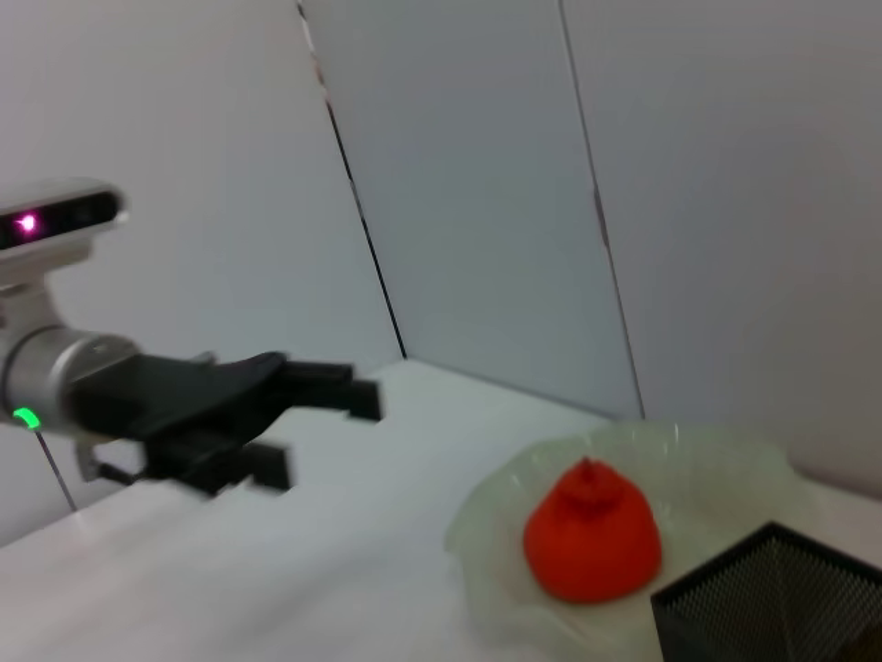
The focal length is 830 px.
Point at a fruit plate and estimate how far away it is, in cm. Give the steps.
Location: (714, 483)
Opposite edges: (490, 638), (738, 431)
Size in the image = √((738 - 490)² + (638 - 431)²) = 323 px
True size ≈ 21.0 cm
Distance = focal length · true size / size in the image = 830 · 21.0 / 323 = 54.0 cm
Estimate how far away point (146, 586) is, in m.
0.68
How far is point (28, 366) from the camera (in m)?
0.44
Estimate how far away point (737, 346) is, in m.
0.59
